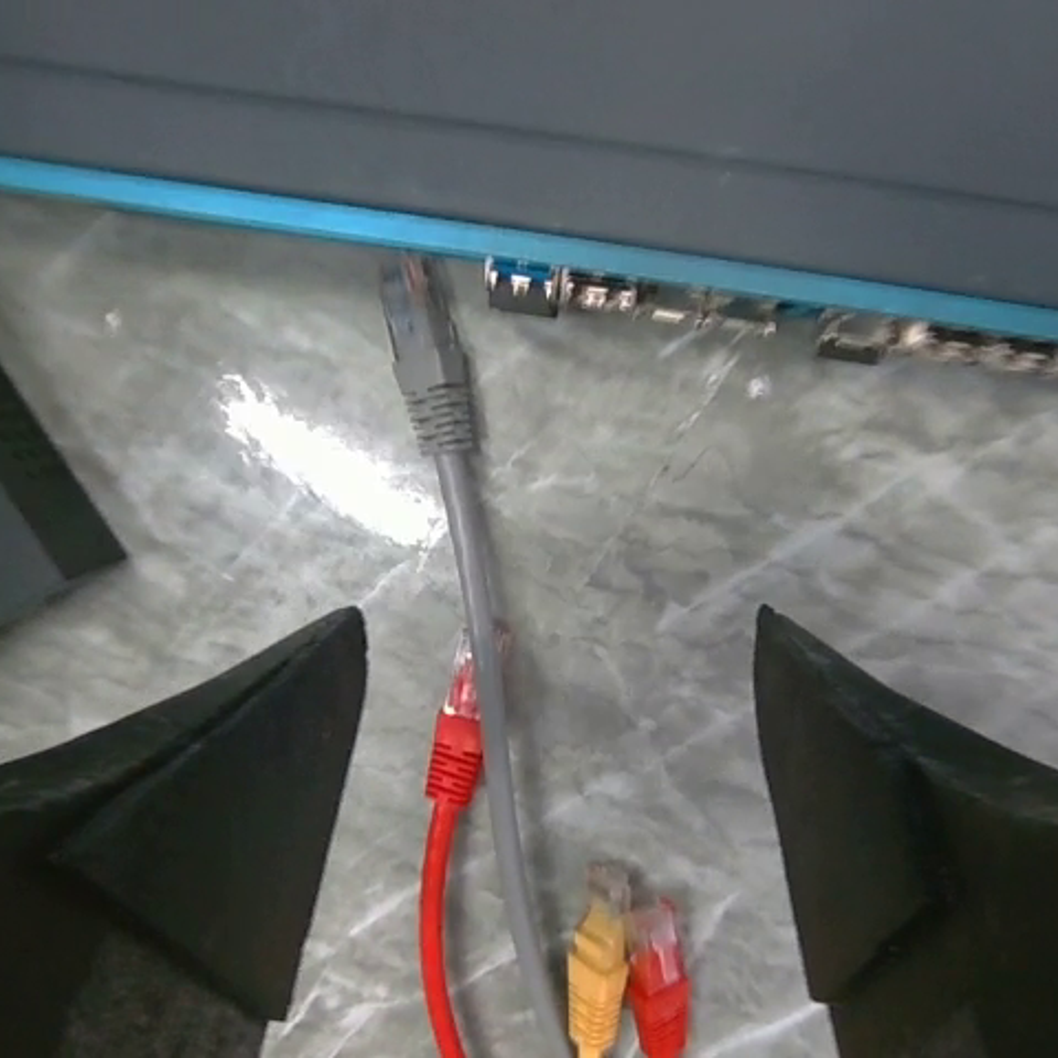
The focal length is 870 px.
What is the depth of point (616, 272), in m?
0.152
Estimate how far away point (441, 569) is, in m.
0.207
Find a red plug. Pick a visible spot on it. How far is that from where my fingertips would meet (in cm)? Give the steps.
Where the fingertips would meet: pixel (554, 631), depth ≈ 14.9 cm
Red plug: pixel (660, 986), depth ≈ 21.1 cm
Ahead = object depth - fingertip depth = 21.1 - 14.9 = 6.2 cm
Right of the fingertips ≈ 2.3 cm
Down from the fingertips ≈ 9.5 cm
Total distance = √(ahead² + right² + down²) = √(6.2² + 2.3² + 9.5²) = 11.6 cm
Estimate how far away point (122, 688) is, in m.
0.216
